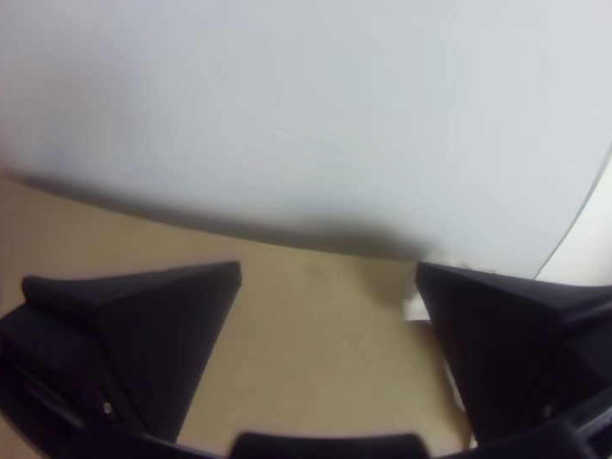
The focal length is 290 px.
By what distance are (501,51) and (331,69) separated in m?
0.27

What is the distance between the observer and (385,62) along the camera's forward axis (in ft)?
1.16

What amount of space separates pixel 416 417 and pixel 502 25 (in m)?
0.54

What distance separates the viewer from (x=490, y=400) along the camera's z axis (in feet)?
0.19

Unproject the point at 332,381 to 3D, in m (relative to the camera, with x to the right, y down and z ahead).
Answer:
(0.026, 0.169, 0.291)

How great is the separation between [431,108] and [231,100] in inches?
12.36

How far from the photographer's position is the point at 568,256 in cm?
56.2

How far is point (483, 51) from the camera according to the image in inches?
12.32

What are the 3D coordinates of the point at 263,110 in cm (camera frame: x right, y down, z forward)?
(-6.8, -18.4, 42.5)

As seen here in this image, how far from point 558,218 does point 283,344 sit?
648 millimetres

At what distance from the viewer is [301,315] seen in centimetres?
35.4

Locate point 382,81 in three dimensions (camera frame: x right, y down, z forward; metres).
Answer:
(0.109, -0.214, 0.375)

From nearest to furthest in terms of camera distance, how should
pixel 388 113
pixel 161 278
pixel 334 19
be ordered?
pixel 161 278 < pixel 334 19 < pixel 388 113

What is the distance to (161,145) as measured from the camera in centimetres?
48.3

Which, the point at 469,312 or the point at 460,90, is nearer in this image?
the point at 469,312

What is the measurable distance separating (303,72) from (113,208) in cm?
55.1

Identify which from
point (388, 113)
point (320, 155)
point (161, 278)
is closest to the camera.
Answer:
point (161, 278)

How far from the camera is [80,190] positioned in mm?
580

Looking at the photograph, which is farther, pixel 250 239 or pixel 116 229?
pixel 250 239

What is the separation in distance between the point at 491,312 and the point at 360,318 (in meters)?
0.31

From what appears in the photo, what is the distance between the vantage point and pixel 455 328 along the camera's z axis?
0.08m

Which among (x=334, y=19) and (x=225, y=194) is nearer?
(x=334, y=19)

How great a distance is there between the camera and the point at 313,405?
0.880ft
